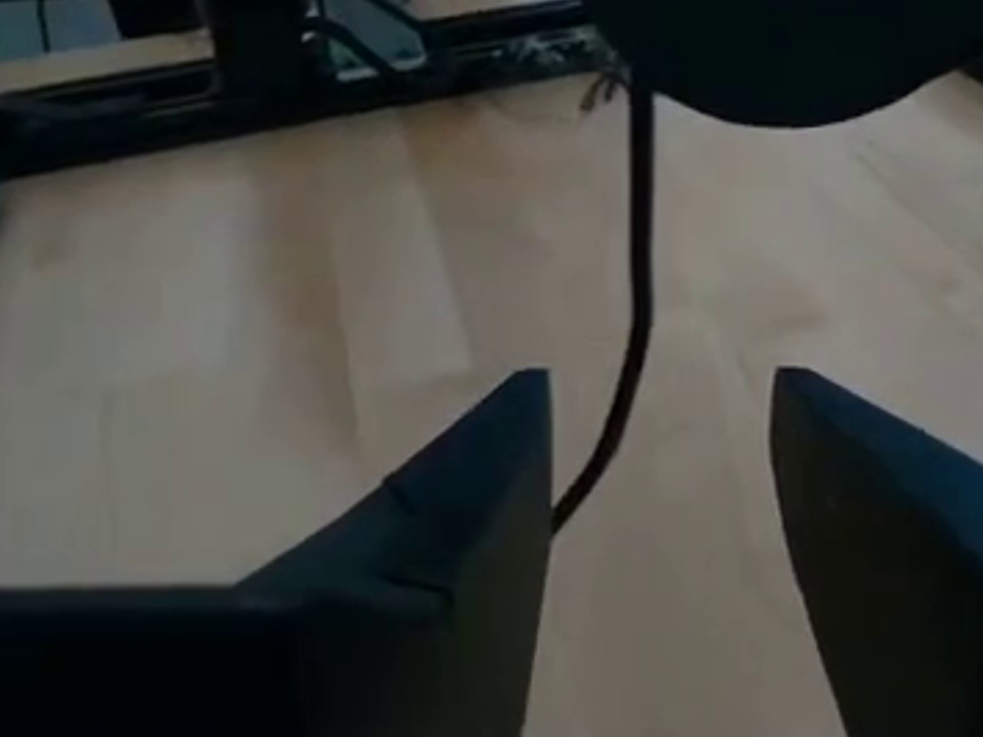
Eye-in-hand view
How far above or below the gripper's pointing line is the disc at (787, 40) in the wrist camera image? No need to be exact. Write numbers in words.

Forty-one millimetres up

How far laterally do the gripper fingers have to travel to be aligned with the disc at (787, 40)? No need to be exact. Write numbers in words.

Fifteen millimetres to the right

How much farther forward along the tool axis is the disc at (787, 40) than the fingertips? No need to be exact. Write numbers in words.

Sixteen millimetres

